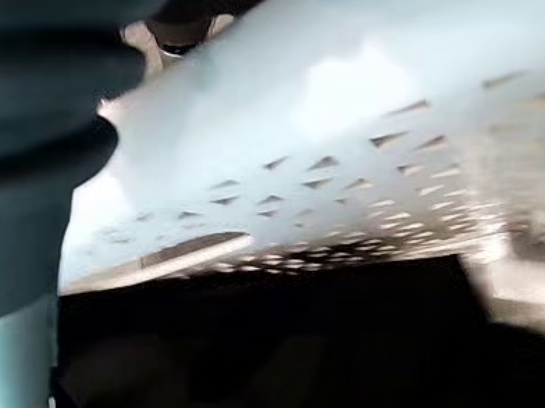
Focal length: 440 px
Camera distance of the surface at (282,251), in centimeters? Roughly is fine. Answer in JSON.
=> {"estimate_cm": 14}
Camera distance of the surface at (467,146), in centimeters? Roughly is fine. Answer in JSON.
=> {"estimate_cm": 9}
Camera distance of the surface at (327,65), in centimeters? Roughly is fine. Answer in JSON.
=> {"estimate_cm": 7}
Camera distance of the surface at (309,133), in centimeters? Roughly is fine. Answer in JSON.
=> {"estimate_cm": 7}
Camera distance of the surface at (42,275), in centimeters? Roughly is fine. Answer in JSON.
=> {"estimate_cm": 6}
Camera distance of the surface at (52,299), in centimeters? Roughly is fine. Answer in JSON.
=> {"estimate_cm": 7}
